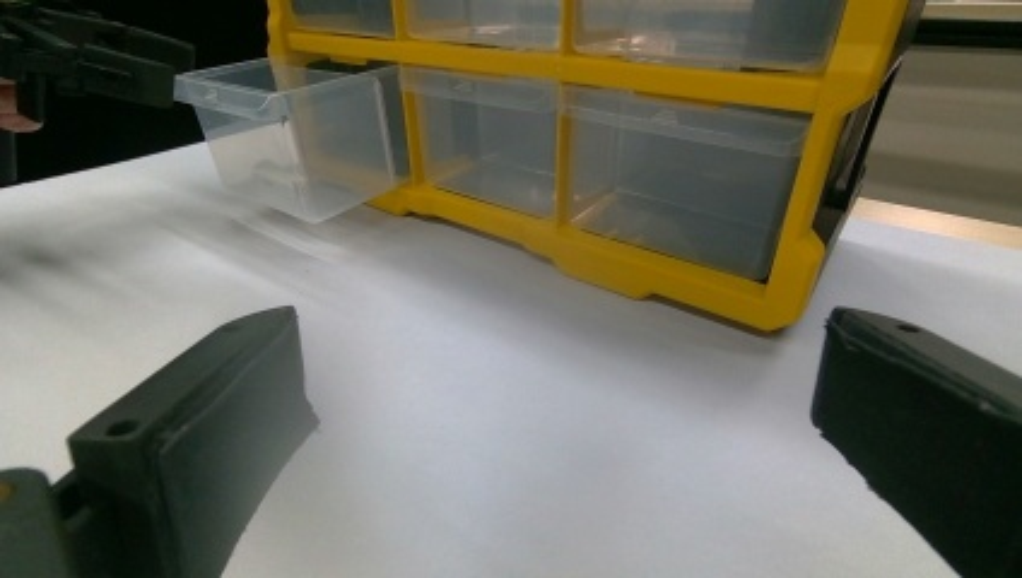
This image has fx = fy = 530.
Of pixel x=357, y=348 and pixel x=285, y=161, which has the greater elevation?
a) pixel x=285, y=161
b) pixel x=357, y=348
a

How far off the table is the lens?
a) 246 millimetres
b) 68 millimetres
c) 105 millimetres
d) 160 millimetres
d

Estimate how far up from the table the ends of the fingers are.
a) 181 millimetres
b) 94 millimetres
b

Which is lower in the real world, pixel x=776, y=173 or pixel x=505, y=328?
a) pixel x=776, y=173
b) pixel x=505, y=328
b

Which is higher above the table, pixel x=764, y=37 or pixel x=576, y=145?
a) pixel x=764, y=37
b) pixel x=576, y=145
a

